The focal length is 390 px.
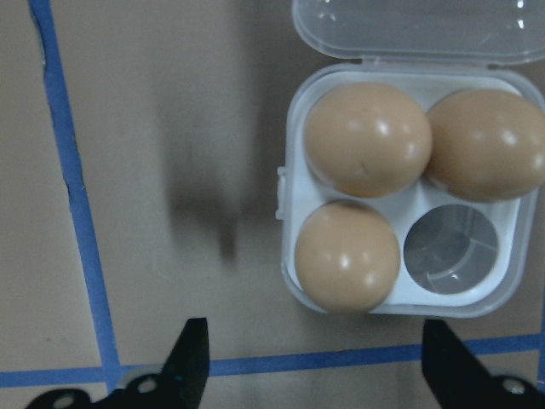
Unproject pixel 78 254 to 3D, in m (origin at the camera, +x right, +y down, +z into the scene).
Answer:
(-0.101, 0.025, 0.201)

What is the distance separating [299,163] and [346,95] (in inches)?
1.24

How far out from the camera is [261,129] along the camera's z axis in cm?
18.8

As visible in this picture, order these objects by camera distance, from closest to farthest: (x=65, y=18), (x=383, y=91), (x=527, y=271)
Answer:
1. (x=383, y=91)
2. (x=65, y=18)
3. (x=527, y=271)

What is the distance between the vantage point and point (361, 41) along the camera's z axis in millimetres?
177

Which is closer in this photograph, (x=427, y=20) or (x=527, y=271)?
(x=427, y=20)

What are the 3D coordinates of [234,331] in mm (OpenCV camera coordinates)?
(-22, 67, 211)

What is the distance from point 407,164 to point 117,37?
0.14 metres

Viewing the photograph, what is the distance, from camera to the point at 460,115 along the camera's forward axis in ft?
0.45

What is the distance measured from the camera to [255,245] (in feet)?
0.66

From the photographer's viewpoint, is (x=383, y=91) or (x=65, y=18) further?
(x=65, y=18)

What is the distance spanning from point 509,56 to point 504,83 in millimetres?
43

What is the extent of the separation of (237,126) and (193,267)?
75 mm

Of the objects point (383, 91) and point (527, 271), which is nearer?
point (383, 91)

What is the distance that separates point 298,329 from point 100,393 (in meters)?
0.12

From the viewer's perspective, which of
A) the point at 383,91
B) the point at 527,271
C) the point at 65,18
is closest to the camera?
the point at 383,91

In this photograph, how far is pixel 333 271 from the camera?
13.9cm

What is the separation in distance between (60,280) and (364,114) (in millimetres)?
174

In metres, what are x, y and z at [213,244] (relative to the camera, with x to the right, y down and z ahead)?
(-0.032, 0.020, 0.200)

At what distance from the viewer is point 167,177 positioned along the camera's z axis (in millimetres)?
193

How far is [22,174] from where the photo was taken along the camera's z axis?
0.630 ft

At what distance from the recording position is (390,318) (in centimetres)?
20.9

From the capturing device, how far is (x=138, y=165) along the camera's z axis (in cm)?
19.1
